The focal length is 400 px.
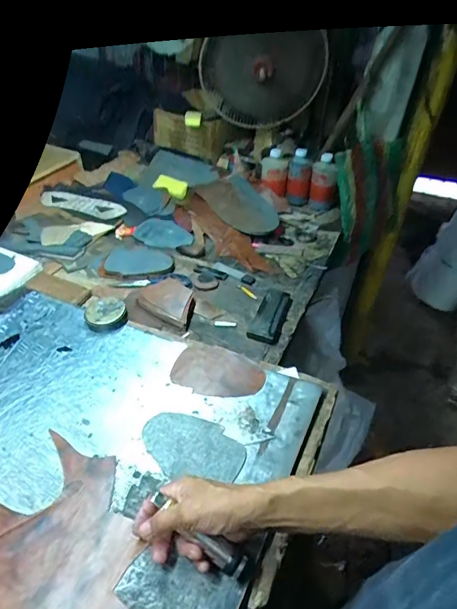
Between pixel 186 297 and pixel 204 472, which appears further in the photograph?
pixel 186 297

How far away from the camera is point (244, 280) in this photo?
0.893 meters

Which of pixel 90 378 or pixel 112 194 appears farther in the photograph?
pixel 112 194

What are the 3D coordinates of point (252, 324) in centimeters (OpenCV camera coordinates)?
(4.5, 3.8, 77.1)

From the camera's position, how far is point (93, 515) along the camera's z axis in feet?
1.624

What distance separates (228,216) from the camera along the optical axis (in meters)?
1.160

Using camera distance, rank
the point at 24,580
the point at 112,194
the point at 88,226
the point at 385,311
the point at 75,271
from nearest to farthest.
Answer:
the point at 24,580 → the point at 75,271 → the point at 88,226 → the point at 112,194 → the point at 385,311

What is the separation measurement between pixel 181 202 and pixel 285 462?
86.7 centimetres

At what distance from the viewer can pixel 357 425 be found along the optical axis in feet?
5.054

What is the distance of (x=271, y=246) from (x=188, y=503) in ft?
2.355

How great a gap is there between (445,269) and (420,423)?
1.041m

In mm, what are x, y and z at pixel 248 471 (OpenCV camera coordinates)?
(27, 220, 529)

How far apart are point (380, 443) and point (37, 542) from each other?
163.3 cm

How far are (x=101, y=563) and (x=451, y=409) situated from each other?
161.2 centimetres

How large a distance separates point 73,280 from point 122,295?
0.134 meters

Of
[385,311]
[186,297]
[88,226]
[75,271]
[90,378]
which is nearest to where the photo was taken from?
[90,378]

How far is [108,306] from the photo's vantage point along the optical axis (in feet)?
2.516

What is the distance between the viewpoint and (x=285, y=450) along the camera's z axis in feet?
1.810

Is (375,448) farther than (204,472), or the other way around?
(375,448)

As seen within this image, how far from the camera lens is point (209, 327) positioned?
79.1cm

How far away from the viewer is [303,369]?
55.58 inches

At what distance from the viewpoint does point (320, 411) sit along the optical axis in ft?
1.987

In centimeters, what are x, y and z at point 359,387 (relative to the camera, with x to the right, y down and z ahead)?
(58.4, 37.0, 179.2)
